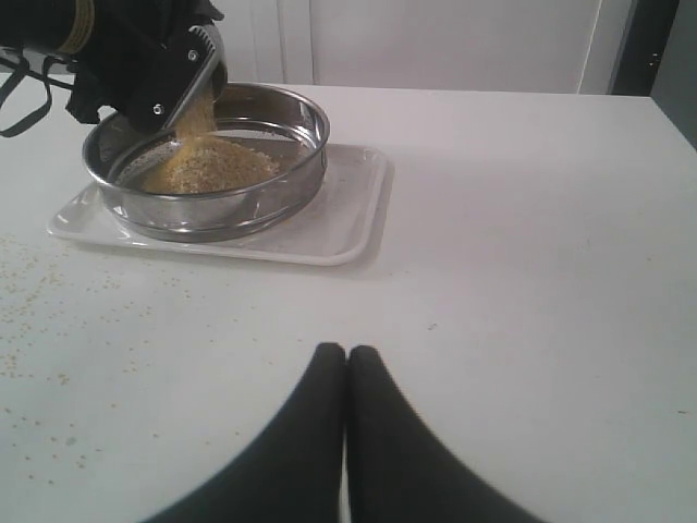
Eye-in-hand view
> Is the tray seen at (328, 234) inside 46 centimetres of the manipulator's finger tips? Write 1 for yes and 0 for no.
1
